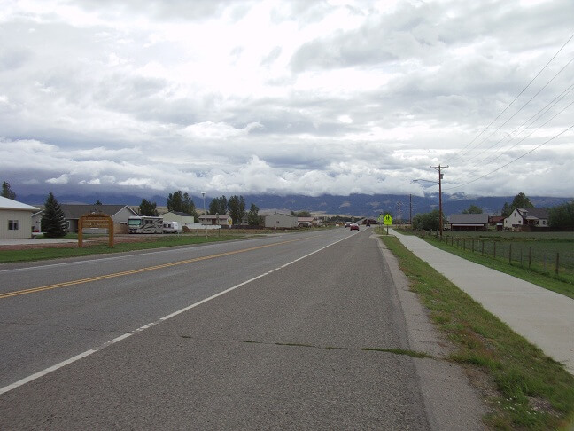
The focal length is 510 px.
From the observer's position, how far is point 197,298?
11039 mm

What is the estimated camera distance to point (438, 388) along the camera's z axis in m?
5.53

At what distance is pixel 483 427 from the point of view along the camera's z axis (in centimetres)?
450

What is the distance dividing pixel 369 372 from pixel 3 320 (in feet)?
20.0

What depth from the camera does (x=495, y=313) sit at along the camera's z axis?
10859 mm

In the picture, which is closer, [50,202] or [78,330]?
[78,330]

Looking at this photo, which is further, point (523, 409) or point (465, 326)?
point (465, 326)

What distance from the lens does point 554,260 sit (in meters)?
31.3

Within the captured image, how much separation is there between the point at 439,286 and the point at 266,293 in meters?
5.68

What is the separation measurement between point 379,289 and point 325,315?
4.51 m

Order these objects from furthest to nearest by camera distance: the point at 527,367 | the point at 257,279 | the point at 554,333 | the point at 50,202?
the point at 50,202 > the point at 257,279 > the point at 554,333 > the point at 527,367

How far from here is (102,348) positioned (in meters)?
6.65

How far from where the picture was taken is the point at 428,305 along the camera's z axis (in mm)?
11242

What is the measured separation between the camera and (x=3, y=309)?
9.41 meters

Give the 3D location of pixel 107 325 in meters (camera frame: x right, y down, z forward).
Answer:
(-2.84, 1.73, 8.05)

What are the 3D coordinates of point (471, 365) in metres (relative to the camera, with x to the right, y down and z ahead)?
(2.38, 1.93, 6.55)

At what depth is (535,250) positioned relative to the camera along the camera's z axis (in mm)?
43812

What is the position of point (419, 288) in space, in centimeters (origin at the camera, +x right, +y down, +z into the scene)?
(365, 202, 1405)

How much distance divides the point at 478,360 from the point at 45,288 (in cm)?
1008

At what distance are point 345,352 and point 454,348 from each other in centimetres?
173

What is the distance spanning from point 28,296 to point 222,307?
443 cm

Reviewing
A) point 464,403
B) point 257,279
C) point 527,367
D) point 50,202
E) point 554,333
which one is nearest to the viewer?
point 464,403
